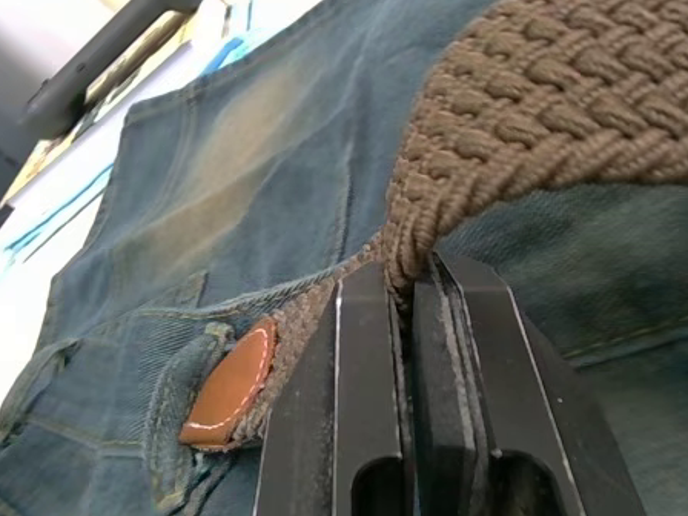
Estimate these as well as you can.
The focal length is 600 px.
Query: Distance between the spot at x=221, y=416 and the spot at x=670, y=135 please
(in centimeters) Number only.
Result: 12.5
Query: Which is at a greater distance from the camera, the spot at x=410, y=287 or the spot at x=355, y=183?
Result: spot at x=355, y=183
Query: Depth estimate for the spot at x=565, y=367, please. (in centimeters) Number only.
Result: 6.7
Query: Does the camera see the spot at x=439, y=269 at a greater distance than the spot at x=229, y=197? Yes or no?
Result: no
Query: Can you tell how far the spot at x=670, y=135 is from the camera? (in centimeters) Number only.
Result: 6.7
Query: How far does the spot at x=221, y=416 lie from the point of view of this shot? (in centimeters) Number only.
Result: 15.6
